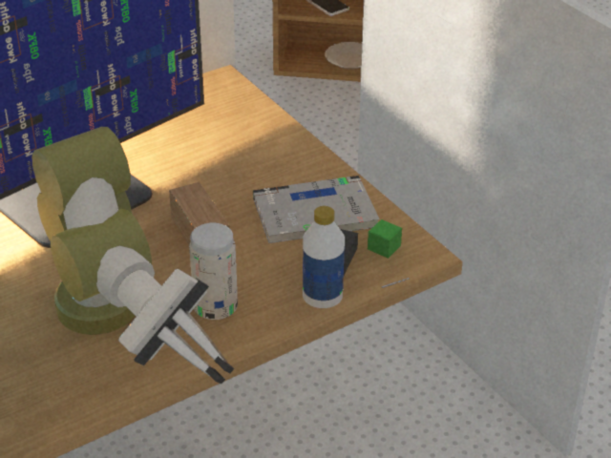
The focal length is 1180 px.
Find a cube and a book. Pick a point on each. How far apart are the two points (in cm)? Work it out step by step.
Cube: pixel (384, 239), depth ≈ 185.6 cm
Book: pixel (301, 200), depth ≈ 196.8 cm
Gap in the image plane ≈ 14.5 cm
Depth gap = 196.8 − 185.6 = 11.2 cm
Distance = √(gap in the image plane² + depth gap²) = √(14.5² + 11.2²) = 18.3 cm
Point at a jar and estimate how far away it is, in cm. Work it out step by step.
Location: (215, 269)
Edges: (211, 223), (215, 318)
Size in pixels = √((215 − 211)² + (318 − 223)²) = 95 px
Actual size ≈ 14.6 cm
Distance from the camera = focal length × actual size ÷ size in pixels = 1180 × 14.6 ÷ 95 = 181.3 cm
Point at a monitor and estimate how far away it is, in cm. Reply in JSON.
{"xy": [89, 82], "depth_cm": 188.4}
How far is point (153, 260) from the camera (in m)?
1.869
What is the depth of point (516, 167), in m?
2.235
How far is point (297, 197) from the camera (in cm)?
197.6
